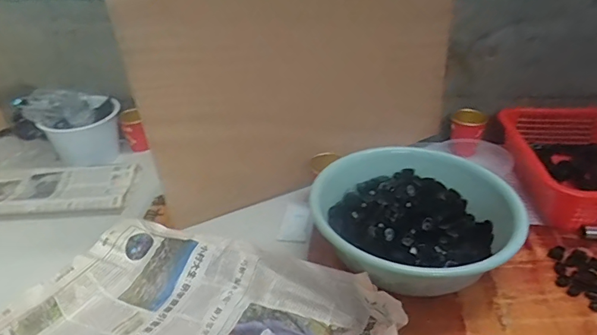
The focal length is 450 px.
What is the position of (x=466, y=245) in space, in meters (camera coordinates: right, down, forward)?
(0.260, 0.121, 0.690)

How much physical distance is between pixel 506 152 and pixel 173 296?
0.67 metres

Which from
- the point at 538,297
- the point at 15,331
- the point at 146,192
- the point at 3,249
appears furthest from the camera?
the point at 146,192

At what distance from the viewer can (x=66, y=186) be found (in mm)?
889

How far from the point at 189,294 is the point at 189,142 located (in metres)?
0.24

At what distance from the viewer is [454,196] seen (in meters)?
0.75

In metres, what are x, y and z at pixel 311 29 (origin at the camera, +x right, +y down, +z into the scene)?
(0.022, -0.242, 0.779)

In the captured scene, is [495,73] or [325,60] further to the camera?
[495,73]

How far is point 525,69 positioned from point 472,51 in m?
0.16

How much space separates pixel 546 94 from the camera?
1.03 meters

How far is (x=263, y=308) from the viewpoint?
61.8 cm

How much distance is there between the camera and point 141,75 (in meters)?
0.65

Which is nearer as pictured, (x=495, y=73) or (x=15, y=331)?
(x=15, y=331)

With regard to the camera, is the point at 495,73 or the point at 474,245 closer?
the point at 474,245

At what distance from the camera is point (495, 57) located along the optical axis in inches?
35.08

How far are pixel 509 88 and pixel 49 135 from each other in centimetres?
99.4

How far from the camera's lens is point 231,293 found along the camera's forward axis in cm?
64.4

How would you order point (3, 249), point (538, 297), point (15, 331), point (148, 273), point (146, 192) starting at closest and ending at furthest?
point (15, 331) → point (538, 297) → point (148, 273) → point (3, 249) → point (146, 192)

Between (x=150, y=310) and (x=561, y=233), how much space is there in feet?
2.15

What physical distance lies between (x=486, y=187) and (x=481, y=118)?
287 millimetres

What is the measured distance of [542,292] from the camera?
630 mm

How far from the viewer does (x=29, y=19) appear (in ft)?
3.11

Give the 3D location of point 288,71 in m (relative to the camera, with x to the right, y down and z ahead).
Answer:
(-0.017, -0.169, 0.785)
